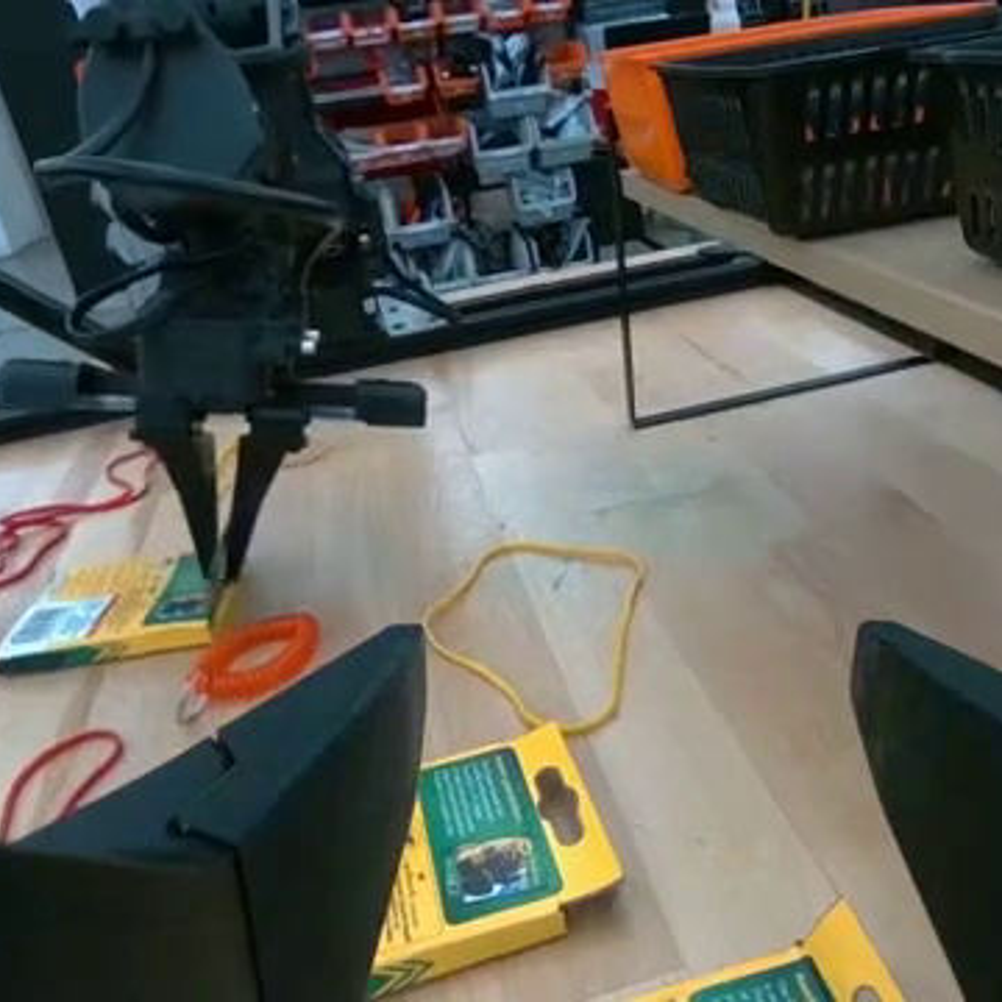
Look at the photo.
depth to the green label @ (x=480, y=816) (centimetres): 28.4
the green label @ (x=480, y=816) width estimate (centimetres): 3.3
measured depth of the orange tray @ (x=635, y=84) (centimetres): 38.6
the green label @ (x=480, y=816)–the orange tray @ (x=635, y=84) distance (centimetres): 30.2
